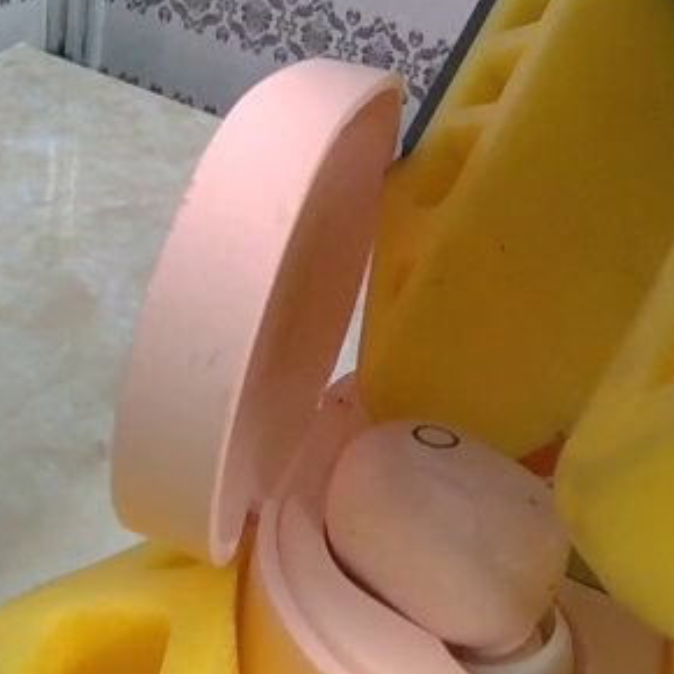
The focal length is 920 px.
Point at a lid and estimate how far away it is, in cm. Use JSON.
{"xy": [259, 280], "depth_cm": 6.5}
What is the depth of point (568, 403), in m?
0.10
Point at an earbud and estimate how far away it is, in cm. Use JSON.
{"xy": [445, 526], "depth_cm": 7.3}
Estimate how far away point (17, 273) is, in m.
0.54
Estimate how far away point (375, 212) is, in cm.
10.4
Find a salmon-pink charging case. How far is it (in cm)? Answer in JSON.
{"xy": [231, 426], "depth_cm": 6.5}
